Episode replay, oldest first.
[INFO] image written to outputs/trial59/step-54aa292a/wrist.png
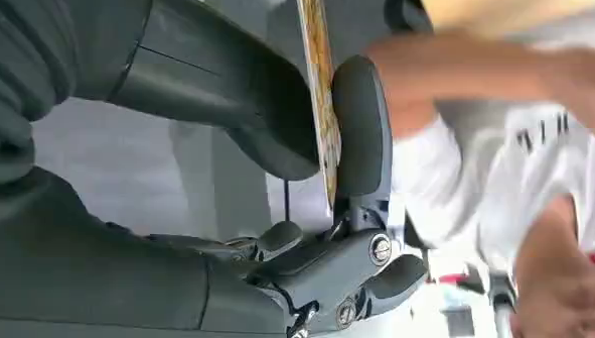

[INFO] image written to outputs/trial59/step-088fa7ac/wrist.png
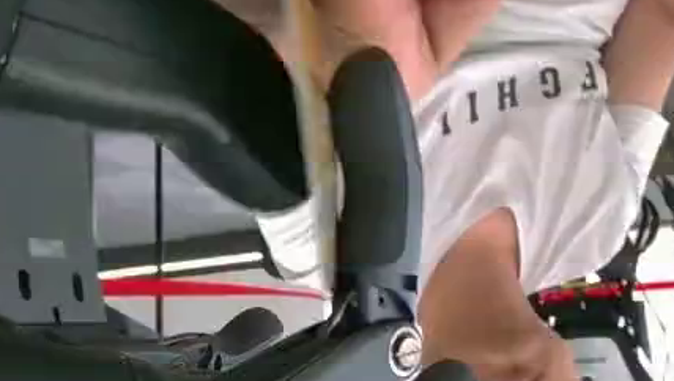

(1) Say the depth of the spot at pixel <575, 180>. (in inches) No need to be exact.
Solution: Approximately 31 in
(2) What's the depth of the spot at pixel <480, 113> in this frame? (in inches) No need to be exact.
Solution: Approximately 29 in
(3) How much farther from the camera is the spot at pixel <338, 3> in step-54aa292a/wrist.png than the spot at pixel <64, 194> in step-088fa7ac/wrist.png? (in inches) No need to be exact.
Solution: 16 in
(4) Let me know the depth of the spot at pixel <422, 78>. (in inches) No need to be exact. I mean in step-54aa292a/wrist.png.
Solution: Approximately 20 in
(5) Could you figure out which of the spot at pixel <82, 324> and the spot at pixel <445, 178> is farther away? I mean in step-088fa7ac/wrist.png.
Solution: The spot at pixel <82, 324>
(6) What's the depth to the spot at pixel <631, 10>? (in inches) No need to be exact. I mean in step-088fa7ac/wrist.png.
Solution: Approximately 30 in
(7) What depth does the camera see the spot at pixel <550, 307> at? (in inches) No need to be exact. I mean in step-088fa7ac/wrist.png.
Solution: Approximately 68 in
